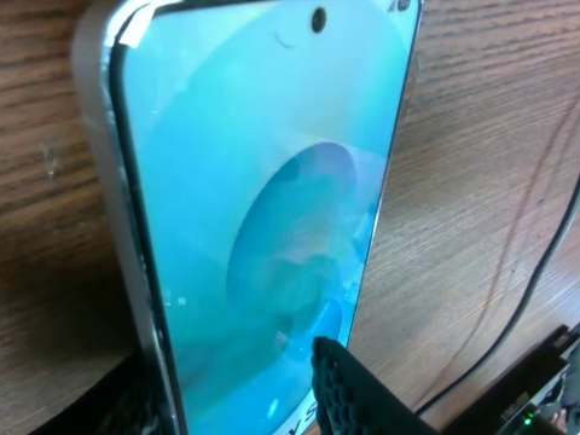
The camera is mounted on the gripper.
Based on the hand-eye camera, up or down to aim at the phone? up
